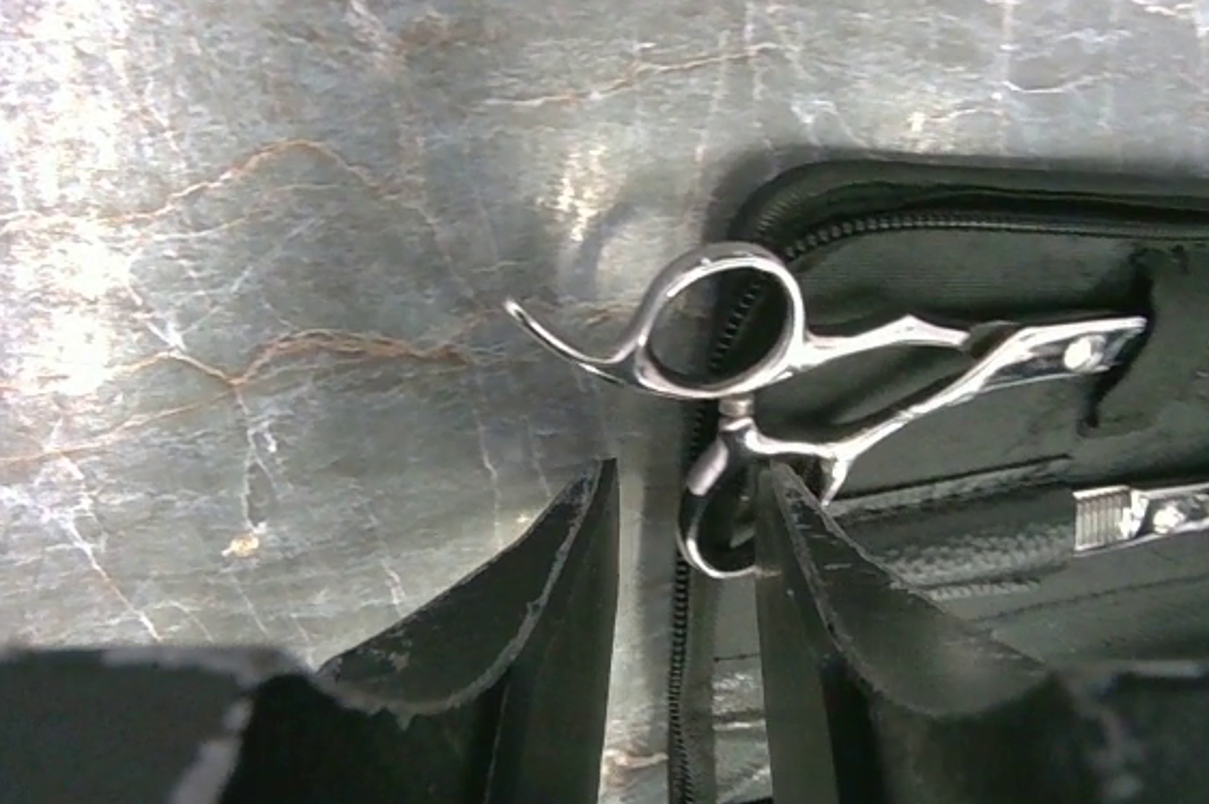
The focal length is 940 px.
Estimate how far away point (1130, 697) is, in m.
0.03
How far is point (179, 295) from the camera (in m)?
0.12
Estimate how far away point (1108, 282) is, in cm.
16.4
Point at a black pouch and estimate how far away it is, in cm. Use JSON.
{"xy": [947, 243], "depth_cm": 14.9}
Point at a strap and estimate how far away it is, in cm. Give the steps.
Location: (1188, 297)
Endpoints: (1137, 428), (1193, 247)
Size in the image = √((1193 - 1137)² + (428 - 247)²) = 189 px
True size ≈ 3.5 cm
Depth = focal length × true size / size in the image = 940 × 3.5 / 189 = 17.4 cm
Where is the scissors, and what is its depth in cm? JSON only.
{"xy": [1081, 345], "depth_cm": 16.3}
